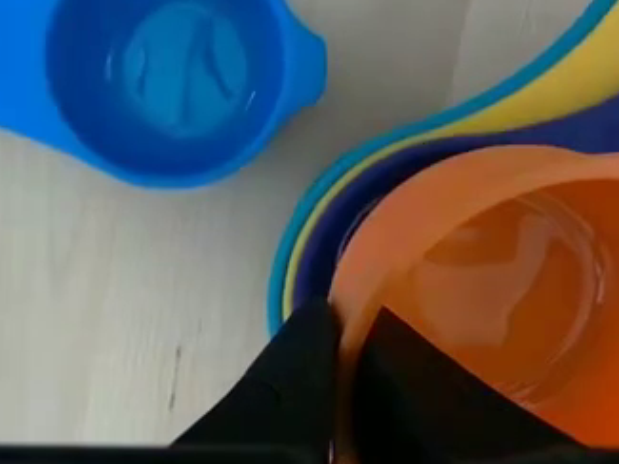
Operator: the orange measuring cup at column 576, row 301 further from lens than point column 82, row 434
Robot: No.
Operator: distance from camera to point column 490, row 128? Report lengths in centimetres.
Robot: Its depth is about 13.6 centimetres.
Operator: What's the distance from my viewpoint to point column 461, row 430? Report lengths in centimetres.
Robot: That's 6.3 centimetres.
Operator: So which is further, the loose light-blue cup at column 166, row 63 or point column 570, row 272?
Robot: The loose light-blue cup at column 166, row 63 is the farther one.
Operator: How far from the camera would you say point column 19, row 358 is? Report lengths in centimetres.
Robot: It's about 19.5 centimetres away.
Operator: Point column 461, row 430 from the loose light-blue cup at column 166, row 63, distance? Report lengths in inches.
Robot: ~5.8 inches
